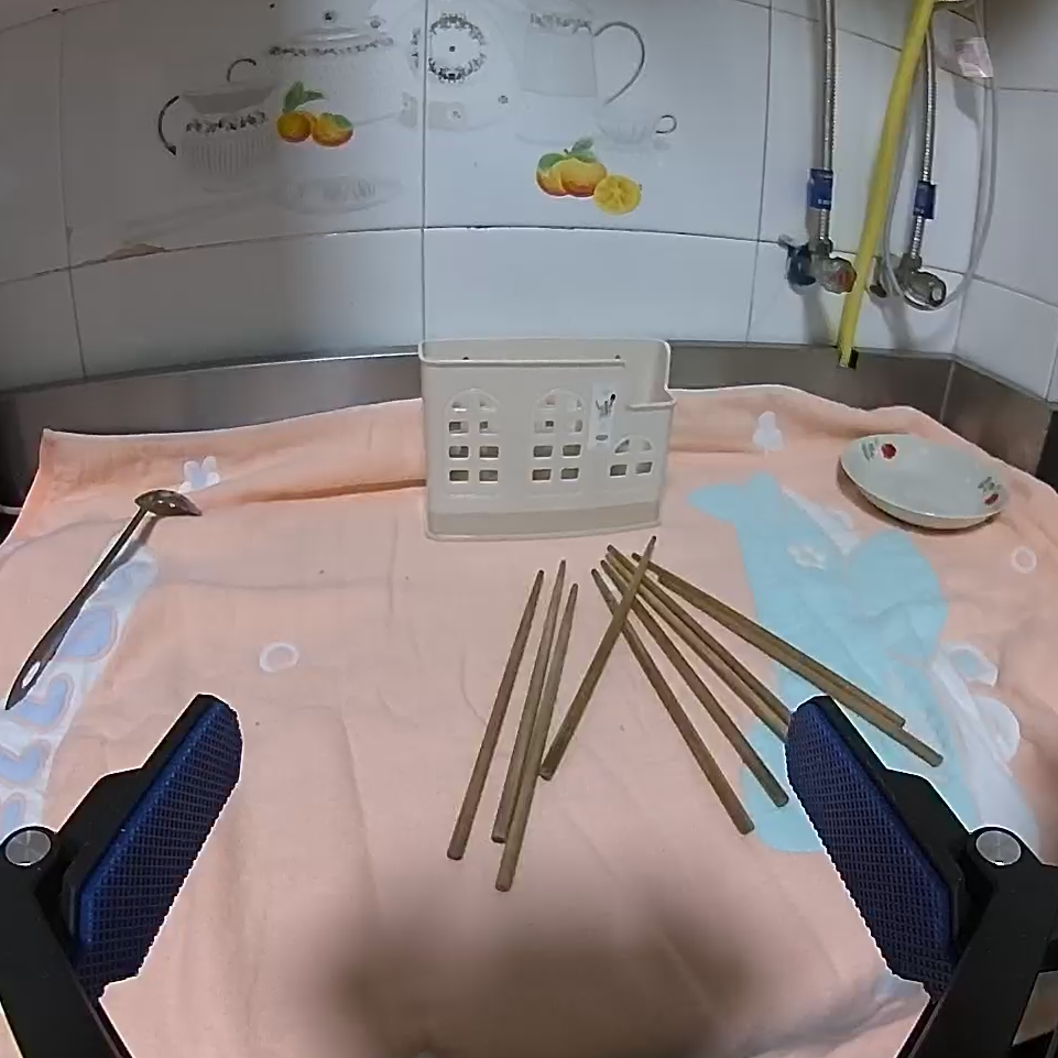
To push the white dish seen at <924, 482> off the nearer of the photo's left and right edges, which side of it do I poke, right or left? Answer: Left
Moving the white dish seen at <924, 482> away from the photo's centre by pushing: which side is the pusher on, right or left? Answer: Left
